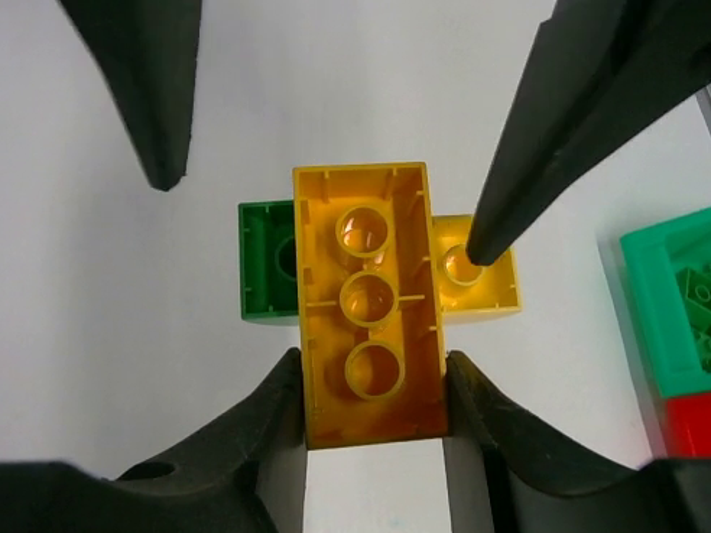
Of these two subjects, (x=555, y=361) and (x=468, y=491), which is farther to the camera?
(x=555, y=361)

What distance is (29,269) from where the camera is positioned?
314 mm

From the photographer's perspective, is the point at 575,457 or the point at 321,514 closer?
the point at 575,457

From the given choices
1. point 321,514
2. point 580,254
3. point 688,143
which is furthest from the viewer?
point 688,143

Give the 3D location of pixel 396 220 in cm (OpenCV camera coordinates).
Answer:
(1.1, -1.2, 14.6)

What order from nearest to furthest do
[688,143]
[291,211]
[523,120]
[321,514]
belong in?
[523,120] < [291,211] < [321,514] < [688,143]

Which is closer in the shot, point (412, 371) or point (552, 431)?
point (552, 431)

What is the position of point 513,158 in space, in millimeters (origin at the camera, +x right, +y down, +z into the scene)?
(36, -24, 126)

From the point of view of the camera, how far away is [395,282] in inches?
5.58

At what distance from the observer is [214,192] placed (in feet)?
1.184

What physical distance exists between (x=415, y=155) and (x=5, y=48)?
0.271 meters

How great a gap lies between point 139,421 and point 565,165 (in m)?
0.262

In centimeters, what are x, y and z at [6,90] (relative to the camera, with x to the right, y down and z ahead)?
(-20.8, -10.5, 35.0)

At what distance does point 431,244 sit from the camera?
5.43 inches

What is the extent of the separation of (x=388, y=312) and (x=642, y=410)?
333 millimetres

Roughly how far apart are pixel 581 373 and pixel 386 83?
0.258 meters

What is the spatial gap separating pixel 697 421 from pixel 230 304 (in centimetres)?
30.2

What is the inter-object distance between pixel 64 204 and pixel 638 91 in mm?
320

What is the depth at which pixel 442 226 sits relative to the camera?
0.578ft

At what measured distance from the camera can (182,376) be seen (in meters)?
0.314

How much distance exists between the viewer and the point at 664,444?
1.246 feet

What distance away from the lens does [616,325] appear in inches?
16.10

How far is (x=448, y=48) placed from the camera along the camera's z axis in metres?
0.470
